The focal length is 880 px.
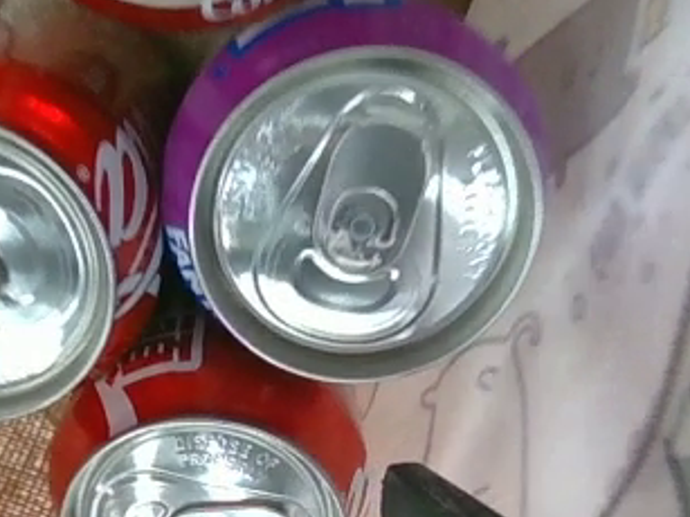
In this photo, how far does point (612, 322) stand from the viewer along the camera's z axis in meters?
0.146

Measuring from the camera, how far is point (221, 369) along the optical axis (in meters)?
0.155

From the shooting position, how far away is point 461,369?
0.626 ft

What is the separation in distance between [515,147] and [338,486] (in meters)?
0.065

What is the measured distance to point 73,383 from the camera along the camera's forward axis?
5.64 inches

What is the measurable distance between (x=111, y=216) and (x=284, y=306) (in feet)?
0.104

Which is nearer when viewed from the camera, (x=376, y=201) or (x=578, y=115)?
(x=376, y=201)

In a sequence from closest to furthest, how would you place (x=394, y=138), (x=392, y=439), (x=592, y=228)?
(x=394, y=138), (x=592, y=228), (x=392, y=439)

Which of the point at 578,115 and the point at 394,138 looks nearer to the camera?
the point at 394,138

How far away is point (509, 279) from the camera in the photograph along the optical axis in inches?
5.79

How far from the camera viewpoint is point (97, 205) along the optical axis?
0.447 ft

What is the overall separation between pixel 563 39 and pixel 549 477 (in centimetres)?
9.1

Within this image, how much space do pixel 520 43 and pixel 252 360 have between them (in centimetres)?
10.2

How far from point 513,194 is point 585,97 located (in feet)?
0.135

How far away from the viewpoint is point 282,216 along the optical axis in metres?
0.139

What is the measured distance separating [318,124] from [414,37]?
0.019 meters

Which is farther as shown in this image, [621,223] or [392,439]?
[392,439]

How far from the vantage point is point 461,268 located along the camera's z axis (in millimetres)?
146

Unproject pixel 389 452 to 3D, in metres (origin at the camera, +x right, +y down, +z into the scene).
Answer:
(0.010, 0.044, 0.202)

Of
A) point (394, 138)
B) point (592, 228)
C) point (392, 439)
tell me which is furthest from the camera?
point (392, 439)

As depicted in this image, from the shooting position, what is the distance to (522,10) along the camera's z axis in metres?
0.216

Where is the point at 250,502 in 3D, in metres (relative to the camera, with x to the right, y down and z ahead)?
(-0.017, 0.044, 0.154)

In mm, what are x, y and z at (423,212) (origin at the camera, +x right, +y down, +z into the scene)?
(12, -7, 141)
